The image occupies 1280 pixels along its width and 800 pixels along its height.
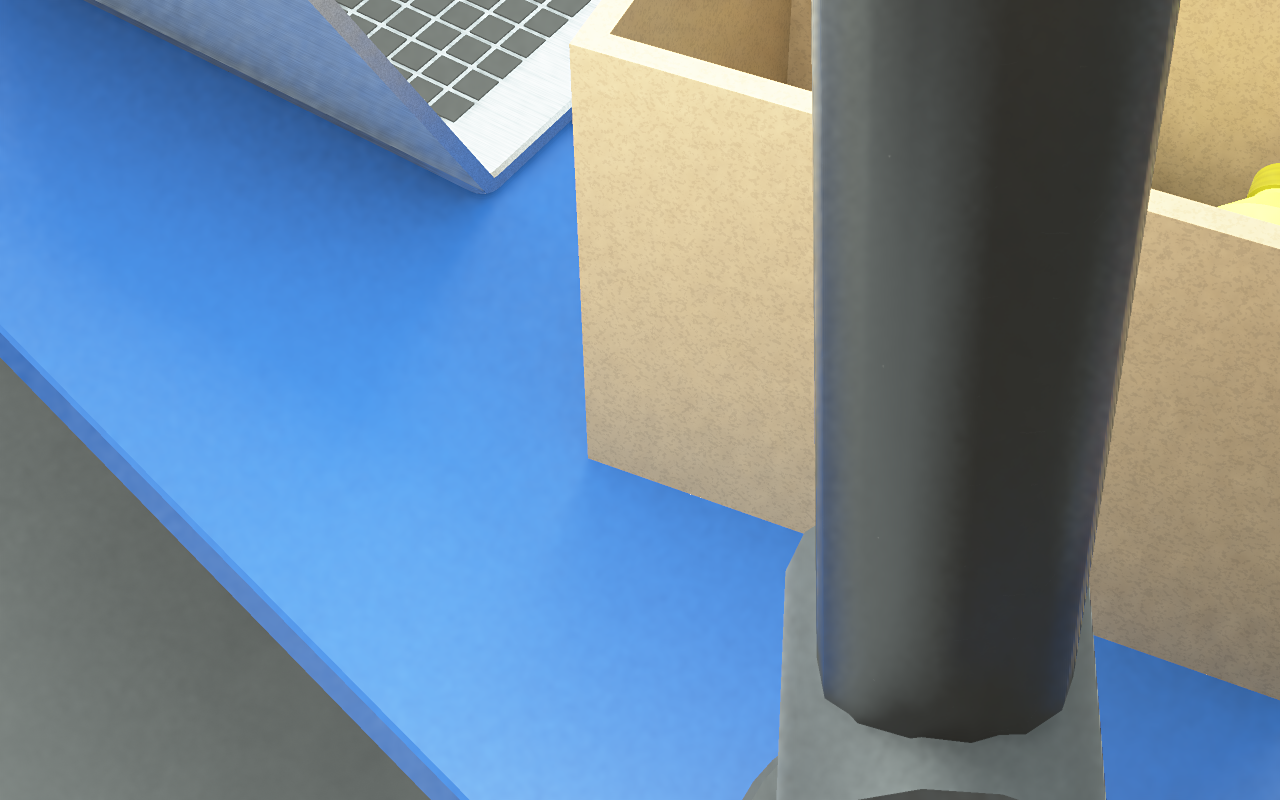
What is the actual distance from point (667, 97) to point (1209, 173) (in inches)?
11.17

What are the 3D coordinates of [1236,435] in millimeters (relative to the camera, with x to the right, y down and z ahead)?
(200, 12, 695)

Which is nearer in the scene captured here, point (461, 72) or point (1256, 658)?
point (1256, 658)

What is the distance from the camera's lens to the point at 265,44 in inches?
36.03

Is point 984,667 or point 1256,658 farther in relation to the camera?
point 1256,658

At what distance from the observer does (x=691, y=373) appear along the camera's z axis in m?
0.80

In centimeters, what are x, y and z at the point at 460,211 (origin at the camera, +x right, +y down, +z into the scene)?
(-8.3, -8.7, 96.2)

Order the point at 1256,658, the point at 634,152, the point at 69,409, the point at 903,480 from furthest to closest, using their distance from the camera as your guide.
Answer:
the point at 69,409 > the point at 1256,658 > the point at 634,152 > the point at 903,480

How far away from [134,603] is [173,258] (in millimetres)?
1029

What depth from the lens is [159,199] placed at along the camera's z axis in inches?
38.18

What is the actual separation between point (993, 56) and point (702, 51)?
0.42 meters

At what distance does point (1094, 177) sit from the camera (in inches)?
16.51

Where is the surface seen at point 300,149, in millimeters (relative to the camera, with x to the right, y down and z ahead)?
(-162, -120, 991)

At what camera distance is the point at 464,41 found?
102.3 cm

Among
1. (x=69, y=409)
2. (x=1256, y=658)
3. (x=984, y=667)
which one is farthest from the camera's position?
(x=69, y=409)

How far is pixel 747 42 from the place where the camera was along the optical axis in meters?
0.85

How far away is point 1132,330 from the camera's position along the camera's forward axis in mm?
682

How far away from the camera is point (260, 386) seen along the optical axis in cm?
89.3

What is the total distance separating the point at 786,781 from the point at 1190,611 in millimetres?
233

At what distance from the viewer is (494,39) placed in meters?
1.02

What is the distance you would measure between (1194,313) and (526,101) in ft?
1.38

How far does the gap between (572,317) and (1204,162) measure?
0.28 meters

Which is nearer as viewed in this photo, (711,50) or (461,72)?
(711,50)
